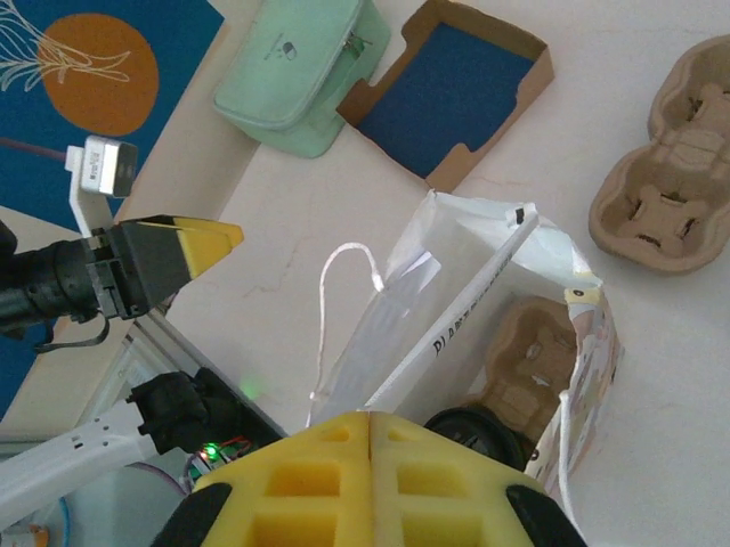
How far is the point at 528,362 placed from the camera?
463mm

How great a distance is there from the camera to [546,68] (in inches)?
20.57

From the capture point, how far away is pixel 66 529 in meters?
0.729

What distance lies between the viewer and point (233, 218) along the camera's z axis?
77.1 centimetres

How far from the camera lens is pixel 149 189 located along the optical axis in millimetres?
743

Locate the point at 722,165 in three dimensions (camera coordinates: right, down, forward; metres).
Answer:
(0.304, -0.091, 0.376)

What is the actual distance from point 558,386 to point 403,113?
41.7cm

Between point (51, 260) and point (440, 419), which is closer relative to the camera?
point (51, 260)

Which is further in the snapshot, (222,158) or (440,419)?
(222,158)

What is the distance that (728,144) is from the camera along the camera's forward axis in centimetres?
37.7

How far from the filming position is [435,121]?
1.998 ft

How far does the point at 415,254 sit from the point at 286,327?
1.299ft

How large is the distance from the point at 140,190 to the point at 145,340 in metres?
0.262

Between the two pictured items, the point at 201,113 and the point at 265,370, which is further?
the point at 201,113

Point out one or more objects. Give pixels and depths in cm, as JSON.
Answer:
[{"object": "round black lid", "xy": [479, 432], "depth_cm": 35.8}, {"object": "brown pulp carrier", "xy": [543, 352], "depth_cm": 45.9}]

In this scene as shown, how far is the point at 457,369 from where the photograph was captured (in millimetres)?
451

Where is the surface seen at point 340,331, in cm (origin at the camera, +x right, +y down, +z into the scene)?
(-3.0, 7.6, 59.8)
